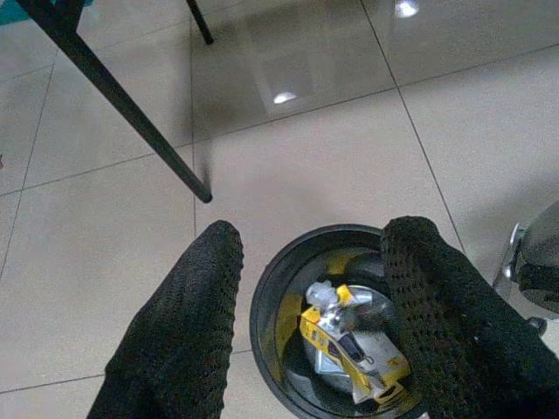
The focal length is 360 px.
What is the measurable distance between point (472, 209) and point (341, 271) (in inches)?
11.70

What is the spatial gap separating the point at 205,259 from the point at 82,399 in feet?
2.71

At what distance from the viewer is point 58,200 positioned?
943mm

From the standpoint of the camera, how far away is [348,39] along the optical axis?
0.94 meters

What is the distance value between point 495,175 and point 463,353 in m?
0.77

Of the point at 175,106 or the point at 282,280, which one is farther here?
the point at 175,106

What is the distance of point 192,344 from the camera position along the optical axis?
0.204 feet

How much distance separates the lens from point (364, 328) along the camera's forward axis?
0.58 metres

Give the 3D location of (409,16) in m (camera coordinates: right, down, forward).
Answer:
(0.336, -0.517, 0.931)

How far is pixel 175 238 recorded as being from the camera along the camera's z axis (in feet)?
2.67

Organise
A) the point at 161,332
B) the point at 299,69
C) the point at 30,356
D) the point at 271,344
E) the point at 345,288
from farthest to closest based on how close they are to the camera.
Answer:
the point at 299,69 > the point at 30,356 > the point at 345,288 > the point at 271,344 > the point at 161,332

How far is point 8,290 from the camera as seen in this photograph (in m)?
0.86

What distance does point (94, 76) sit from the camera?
0.51 m

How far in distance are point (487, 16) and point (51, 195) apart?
4.011 ft

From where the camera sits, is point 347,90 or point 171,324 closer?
point 171,324

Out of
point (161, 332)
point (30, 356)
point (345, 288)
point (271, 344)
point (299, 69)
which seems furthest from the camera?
point (299, 69)

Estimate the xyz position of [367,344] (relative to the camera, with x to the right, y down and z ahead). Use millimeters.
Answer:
(134, 211, 561)

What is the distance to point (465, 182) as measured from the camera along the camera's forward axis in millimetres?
718

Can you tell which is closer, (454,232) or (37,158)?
(454,232)

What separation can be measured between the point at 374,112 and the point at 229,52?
0.47m

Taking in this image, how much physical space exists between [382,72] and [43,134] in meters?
0.99

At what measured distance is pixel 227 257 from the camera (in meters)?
0.09

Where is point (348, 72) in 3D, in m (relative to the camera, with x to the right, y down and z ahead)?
(0.170, -0.353, 0.904)
